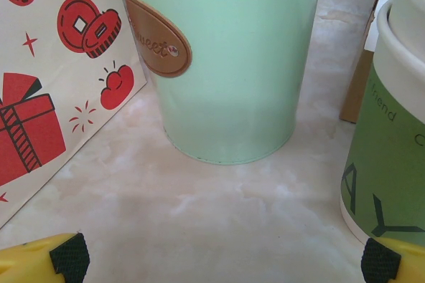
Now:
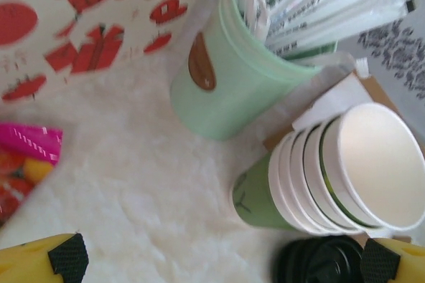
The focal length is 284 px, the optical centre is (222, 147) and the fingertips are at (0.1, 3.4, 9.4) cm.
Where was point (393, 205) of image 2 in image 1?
out of view
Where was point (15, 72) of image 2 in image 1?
out of view
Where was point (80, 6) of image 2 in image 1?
out of view
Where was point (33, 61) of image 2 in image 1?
out of view
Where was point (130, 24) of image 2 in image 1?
[40, 69]
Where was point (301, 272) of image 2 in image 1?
out of view
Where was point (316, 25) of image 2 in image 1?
out of view
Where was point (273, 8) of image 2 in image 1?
out of view
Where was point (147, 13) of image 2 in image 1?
[56, 41]
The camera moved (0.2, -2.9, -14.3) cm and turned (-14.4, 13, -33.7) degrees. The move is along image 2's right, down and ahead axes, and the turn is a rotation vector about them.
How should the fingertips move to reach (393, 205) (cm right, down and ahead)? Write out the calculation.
Same point in image 1: out of view, so can't triangulate
Depth by eye ≈ 19.7 cm
Right of the camera ≈ 12.0 cm
Down from the camera ≈ 4.2 cm
From the fingertips = (right, down, depth) - fingertips = (12.0, 4.2, 19.7) - (0.1, 3.4, 9.4) = (11.9, 0.8, 10.3) cm
Would the fingertips close on that exact spot? no
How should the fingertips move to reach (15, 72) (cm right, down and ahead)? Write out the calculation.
Same point in image 1: out of view, so can't triangulate
Depth by eye ≈ 21.3 cm
Right of the camera ≈ -15.8 cm
Down from the camera ≈ -5.7 cm
From the fingertips = (right, down, depth) - fingertips = (-15.8, -5.7, 21.3) - (0.1, 3.4, 9.4) = (-15.9, -9.1, 11.9) cm
Would the fingertips close on that exact spot? no
